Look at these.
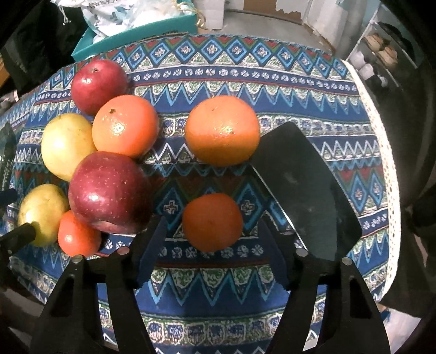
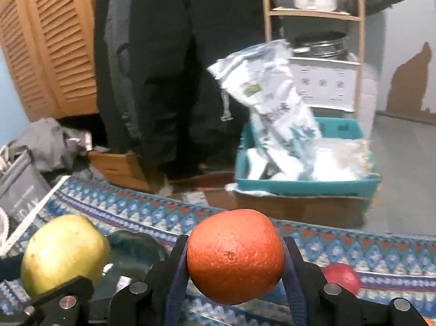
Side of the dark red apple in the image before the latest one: left.
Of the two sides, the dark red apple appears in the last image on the right.
